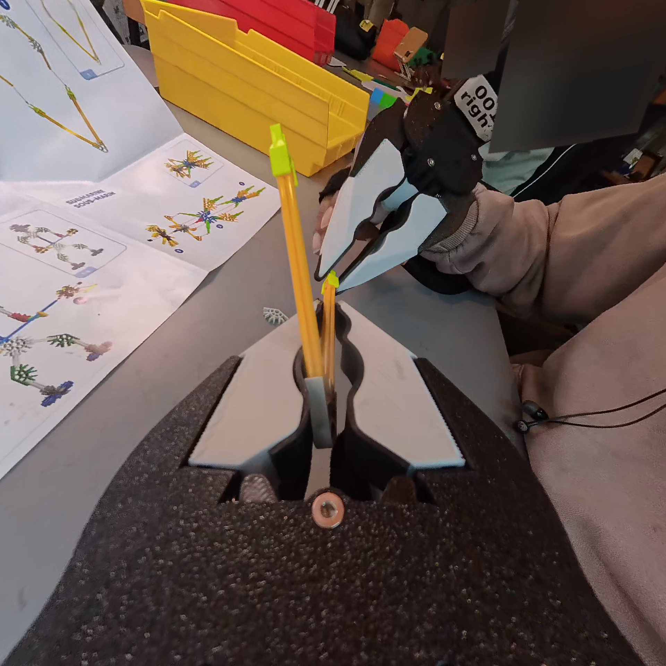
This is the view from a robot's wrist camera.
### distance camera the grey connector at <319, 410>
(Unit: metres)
0.095

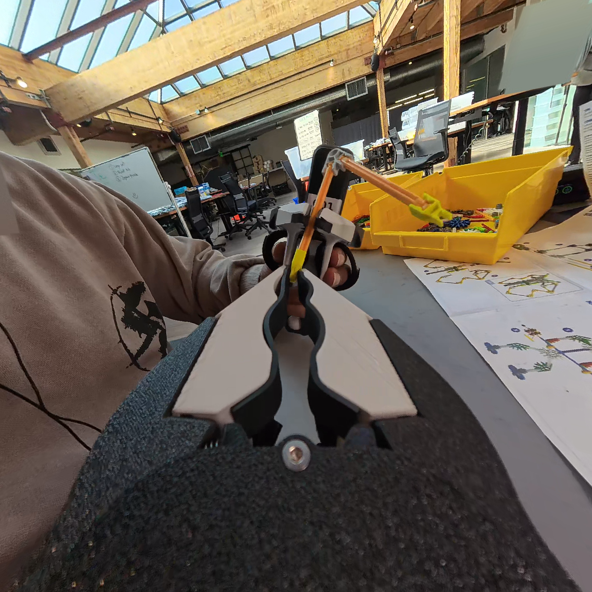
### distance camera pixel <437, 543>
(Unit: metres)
0.041

